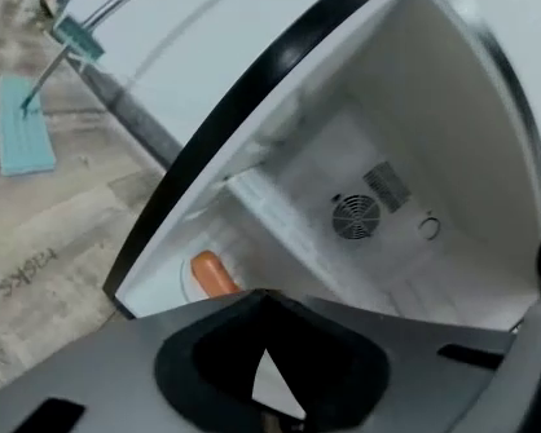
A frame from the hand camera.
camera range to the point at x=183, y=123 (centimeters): 44.8
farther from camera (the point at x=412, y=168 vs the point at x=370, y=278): point at x=370, y=278
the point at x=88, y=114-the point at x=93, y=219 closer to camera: point at x=93, y=219
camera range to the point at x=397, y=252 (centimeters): 32.7
